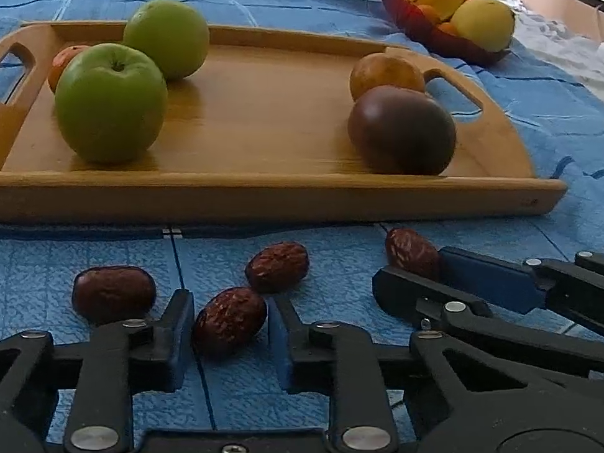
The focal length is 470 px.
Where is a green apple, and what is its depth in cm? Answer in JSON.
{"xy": [112, 90], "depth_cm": 20.1}
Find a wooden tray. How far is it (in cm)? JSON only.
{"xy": [254, 143], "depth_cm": 26.6}
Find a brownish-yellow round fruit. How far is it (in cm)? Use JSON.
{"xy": [375, 70], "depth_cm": 28.1}
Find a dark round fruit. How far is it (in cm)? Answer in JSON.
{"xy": [399, 129], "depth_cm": 22.8}
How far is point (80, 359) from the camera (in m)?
0.090
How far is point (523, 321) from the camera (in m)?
0.172
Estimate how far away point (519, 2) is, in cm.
119.7
